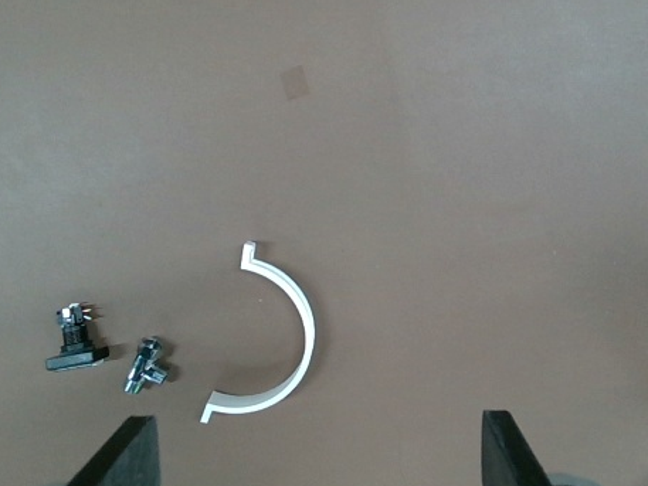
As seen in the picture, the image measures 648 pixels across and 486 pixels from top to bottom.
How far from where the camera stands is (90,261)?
585mm

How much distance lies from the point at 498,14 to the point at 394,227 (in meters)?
0.233

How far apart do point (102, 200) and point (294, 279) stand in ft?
0.697

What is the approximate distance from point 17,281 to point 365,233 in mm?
367

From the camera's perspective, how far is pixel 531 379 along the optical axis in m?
0.571

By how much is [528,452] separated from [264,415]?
0.505 m

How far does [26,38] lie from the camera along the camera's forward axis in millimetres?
556

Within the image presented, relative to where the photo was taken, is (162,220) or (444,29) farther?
(162,220)

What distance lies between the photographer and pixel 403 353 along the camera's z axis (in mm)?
576

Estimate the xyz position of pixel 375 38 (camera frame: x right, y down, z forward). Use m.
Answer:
(0.051, -0.201, 0.531)

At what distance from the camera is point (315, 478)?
1.980ft

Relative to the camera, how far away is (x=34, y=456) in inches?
24.46

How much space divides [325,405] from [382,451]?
3.11 inches

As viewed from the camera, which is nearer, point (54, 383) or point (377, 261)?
point (377, 261)

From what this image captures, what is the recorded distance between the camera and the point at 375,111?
1.778 ft

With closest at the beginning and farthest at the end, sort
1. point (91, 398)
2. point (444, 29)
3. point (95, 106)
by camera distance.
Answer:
1. point (444, 29)
2. point (95, 106)
3. point (91, 398)

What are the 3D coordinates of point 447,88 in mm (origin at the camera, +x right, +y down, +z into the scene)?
(123, -154, 533)

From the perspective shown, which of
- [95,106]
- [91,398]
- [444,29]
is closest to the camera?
[444,29]

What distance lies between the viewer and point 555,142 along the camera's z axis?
53.4 centimetres

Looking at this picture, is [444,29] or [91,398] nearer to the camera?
[444,29]

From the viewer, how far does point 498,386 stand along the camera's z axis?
1.884 ft

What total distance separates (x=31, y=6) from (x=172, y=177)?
0.218m

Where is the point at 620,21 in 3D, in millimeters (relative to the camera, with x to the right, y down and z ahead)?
(292, -218, 512)
